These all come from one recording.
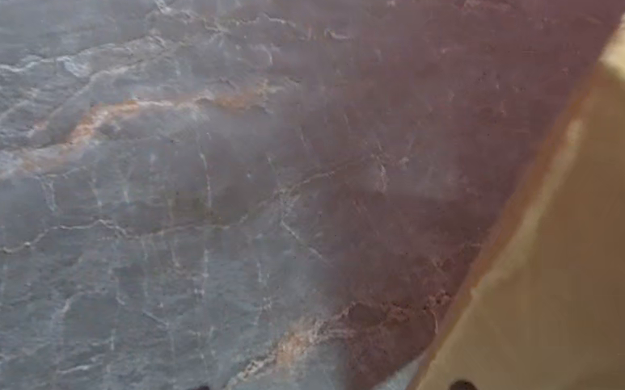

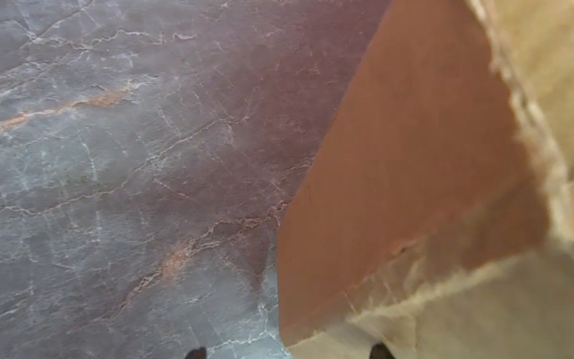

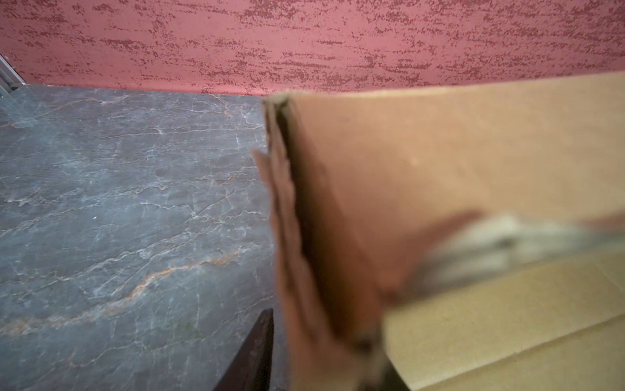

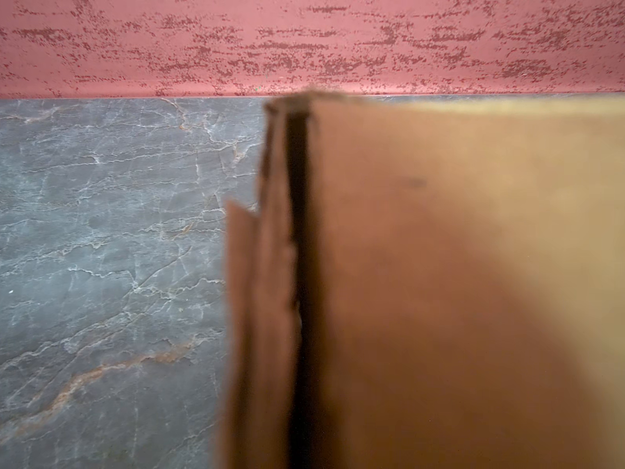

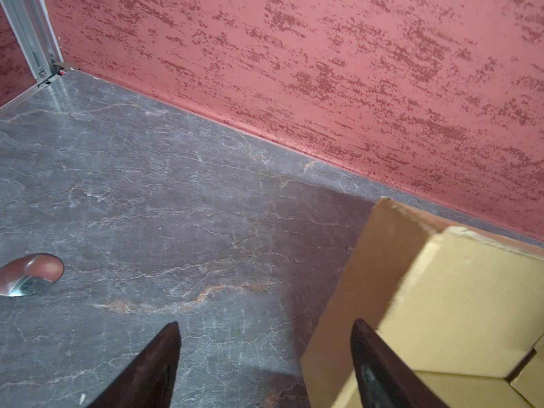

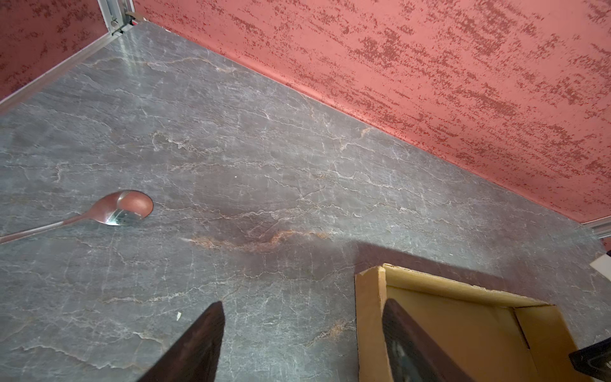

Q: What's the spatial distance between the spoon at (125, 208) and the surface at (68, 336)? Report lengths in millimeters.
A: About 100 millimeters.
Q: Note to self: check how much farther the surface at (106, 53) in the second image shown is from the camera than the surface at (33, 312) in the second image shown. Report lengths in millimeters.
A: About 54 millimeters.
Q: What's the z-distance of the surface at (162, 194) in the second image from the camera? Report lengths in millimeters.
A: About 195 millimeters.
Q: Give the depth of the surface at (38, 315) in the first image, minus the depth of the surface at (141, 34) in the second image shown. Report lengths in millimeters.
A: -32 millimeters.
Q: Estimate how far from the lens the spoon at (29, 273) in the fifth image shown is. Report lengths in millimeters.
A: About 203 millimeters.
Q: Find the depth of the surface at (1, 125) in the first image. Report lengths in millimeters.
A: About 210 millimeters.
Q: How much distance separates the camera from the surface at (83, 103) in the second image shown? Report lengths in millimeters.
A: About 200 millimeters.
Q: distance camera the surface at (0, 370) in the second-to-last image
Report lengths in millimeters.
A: About 171 millimeters.
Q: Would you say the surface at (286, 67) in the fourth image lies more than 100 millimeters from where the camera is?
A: Yes.
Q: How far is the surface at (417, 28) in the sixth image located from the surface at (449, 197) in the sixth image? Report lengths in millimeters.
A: About 281 millimeters.
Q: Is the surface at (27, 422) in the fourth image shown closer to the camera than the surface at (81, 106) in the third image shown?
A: Yes.
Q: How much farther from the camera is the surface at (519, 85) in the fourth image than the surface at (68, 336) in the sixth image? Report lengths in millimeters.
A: 152 millimeters.
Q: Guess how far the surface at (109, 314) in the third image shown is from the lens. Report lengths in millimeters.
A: About 163 millimeters.
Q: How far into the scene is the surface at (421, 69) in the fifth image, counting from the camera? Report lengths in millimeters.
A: About 337 millimeters.
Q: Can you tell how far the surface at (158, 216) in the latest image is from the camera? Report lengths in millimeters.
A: About 226 millimeters.
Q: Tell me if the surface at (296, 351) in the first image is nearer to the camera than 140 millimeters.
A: No.
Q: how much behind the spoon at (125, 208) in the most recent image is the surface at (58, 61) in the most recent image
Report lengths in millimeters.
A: About 104 millimeters.
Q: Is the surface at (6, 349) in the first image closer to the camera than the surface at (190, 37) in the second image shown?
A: Yes.
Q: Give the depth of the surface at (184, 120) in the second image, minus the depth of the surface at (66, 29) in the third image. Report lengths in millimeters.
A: -96 millimeters.
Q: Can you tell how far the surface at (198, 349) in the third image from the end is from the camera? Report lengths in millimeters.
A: About 165 millimeters.
